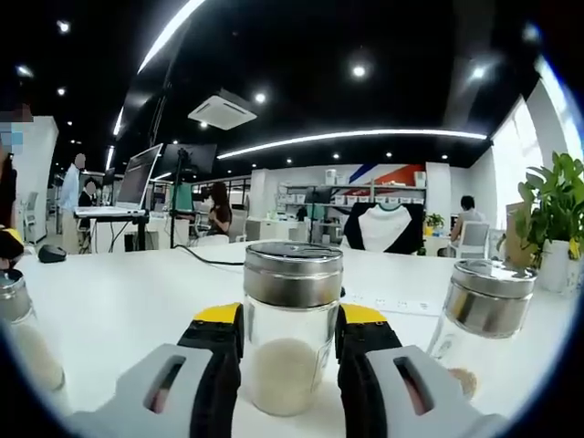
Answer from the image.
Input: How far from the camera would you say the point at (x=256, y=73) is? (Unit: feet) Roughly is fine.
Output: It's roughly 7 feet from the lens.
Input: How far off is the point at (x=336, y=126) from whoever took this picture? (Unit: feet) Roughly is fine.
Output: Somewhere near 12 feet.
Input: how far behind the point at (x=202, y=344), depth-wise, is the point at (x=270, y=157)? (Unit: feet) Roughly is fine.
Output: I'd say 18 feet.
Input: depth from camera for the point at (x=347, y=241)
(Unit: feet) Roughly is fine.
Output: 3 feet.
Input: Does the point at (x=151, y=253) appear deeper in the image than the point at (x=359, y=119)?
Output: No.
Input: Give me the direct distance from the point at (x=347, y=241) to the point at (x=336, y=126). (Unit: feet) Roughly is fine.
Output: Somewhere around 11 feet.
